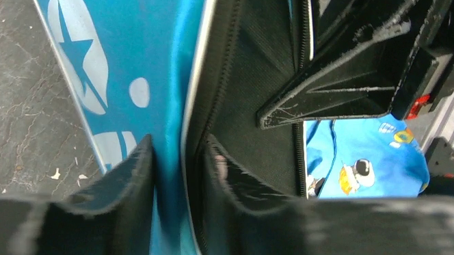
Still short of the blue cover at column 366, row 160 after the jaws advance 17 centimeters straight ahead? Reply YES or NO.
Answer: NO
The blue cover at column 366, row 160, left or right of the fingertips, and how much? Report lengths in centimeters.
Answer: right: 25.6 centimeters
